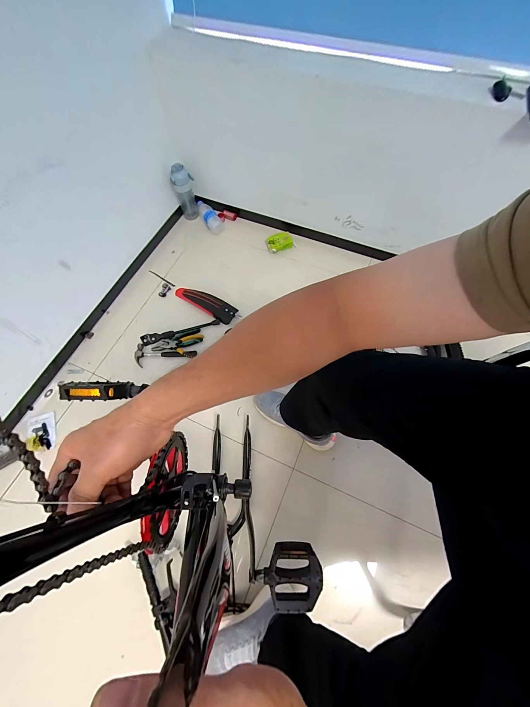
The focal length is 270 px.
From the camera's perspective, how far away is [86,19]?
2.418ft

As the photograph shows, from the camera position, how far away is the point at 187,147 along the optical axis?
110.7 centimetres

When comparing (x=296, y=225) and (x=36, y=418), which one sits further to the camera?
(x=296, y=225)

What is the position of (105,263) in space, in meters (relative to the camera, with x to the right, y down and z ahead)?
(-0.601, -0.340, 1.032)

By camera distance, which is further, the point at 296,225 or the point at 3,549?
the point at 296,225

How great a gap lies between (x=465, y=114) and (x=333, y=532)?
46.26 inches

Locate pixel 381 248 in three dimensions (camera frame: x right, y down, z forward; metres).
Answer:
(0.492, -0.445, 1.161)

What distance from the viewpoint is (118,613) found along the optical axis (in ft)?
2.375

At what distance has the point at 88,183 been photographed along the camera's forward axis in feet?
3.044

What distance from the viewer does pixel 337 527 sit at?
2.623 ft

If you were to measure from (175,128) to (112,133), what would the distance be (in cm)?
22.8

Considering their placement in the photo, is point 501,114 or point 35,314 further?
point 35,314

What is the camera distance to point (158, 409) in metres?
0.279

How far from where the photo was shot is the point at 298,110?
3.028 ft

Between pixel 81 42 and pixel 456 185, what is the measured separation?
46.18 inches

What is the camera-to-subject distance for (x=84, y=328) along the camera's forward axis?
3.418ft

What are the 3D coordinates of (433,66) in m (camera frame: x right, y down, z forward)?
(0.401, -0.683, 0.652)

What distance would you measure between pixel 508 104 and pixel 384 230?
1.480ft

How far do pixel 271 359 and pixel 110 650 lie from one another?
3.041ft

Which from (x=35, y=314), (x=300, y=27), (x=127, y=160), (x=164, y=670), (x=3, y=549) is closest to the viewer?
(x=164, y=670)

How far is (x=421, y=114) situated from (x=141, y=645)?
1.551m

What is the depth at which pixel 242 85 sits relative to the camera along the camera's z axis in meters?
0.866

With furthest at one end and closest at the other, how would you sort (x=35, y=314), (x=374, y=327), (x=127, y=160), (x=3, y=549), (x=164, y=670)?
(x=127, y=160), (x=35, y=314), (x=374, y=327), (x=3, y=549), (x=164, y=670)
